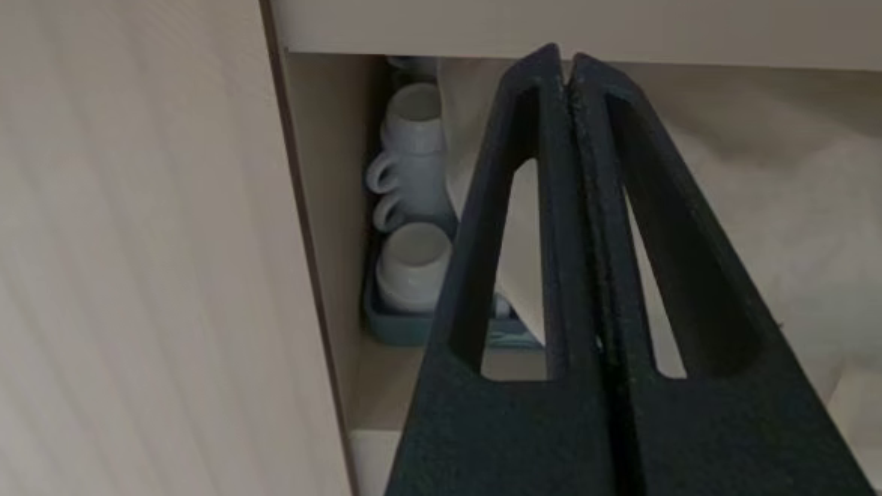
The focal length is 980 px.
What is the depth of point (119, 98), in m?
0.52
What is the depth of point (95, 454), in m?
0.79
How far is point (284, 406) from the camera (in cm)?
72.5
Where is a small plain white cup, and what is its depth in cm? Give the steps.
Pixel: (410, 269)
Edges: (400, 312), (423, 223)
Apparent span = sqrt((423 - 400)^2 + (312 - 223)^2) = 92 px
Actual span: about 7.7 cm
Depth = focal length * actual span / apparent span = 980 * 7.7 / 92 = 82.0 cm
